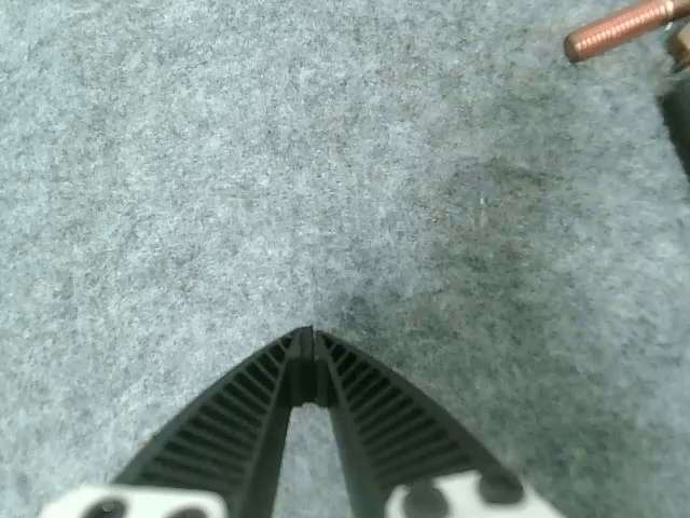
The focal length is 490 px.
Tell me the distance between the camera and pixel (196, 29). Use cm. Roughly is fine.
Answer: roughly 18 centimeters
Tell me the distance between the camera and pixel (409, 26). Use cm. Roughly is fine.
Answer: roughly 17 centimeters
Tell me the distance between the camera and pixel (423, 447). Use cm. Roughly is fine.
Answer: roughly 8 centimeters
Tell me the distance between the camera and pixel (634, 348). Use cm. Roughly is fine.
Answer: roughly 14 centimeters
